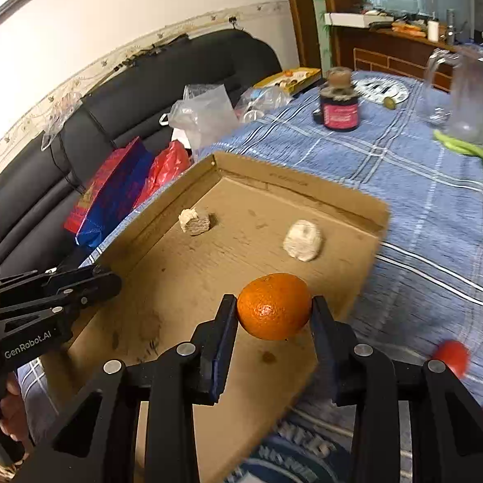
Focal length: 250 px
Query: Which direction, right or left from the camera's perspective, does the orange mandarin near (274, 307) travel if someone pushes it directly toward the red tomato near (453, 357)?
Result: right
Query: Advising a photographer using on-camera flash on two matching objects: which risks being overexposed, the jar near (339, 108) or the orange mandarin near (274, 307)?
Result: the orange mandarin
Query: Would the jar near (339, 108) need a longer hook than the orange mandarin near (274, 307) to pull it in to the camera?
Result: yes
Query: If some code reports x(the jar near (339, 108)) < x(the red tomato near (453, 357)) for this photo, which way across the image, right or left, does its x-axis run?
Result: right
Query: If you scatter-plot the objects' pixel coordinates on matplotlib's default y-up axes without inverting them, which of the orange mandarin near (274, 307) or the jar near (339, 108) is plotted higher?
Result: the orange mandarin
